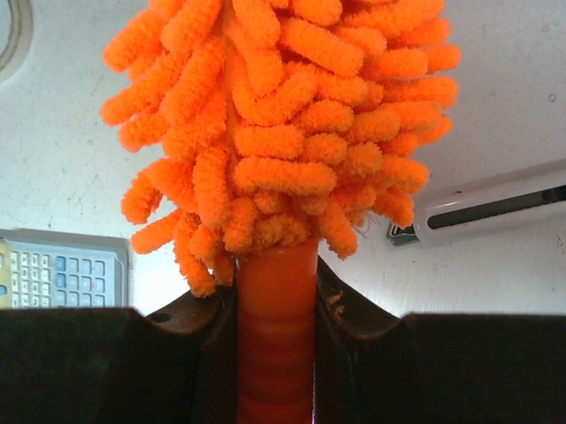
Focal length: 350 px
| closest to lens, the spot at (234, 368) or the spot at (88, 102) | the spot at (234, 368) |
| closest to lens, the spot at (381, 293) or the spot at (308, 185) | the spot at (308, 185) |
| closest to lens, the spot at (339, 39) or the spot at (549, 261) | the spot at (339, 39) |
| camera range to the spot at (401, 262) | 0.238 metres |
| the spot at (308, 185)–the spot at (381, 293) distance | 0.185 metres |
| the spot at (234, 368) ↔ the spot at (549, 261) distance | 0.227 metres |
